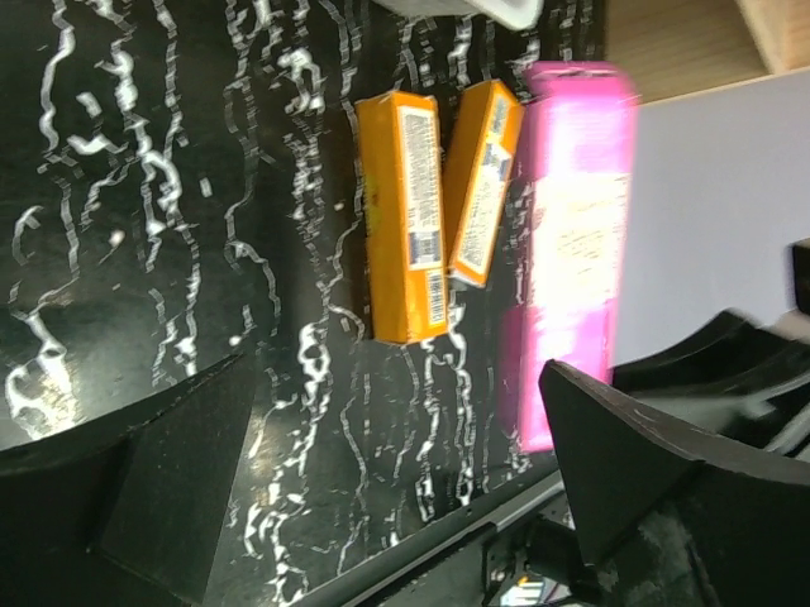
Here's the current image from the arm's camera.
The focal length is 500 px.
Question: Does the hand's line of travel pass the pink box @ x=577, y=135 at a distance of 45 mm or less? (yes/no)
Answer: No.

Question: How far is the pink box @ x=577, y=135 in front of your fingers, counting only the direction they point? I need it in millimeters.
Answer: 101

